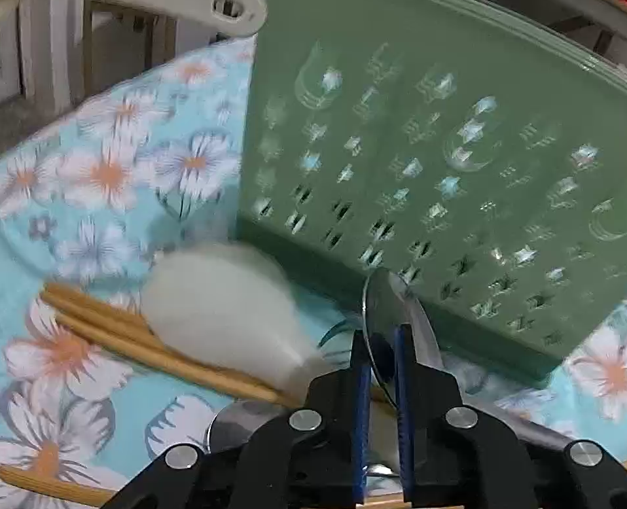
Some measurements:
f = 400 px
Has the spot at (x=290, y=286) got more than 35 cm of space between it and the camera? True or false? false
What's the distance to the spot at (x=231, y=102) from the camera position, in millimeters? Close to 308 mm.
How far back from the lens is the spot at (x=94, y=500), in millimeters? Its depth is about 106 mm.
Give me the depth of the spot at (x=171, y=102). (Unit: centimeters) Somewhere near 28.9 cm.
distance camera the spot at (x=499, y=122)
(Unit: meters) About 0.118 m.
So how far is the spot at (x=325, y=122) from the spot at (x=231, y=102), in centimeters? 19.0 cm
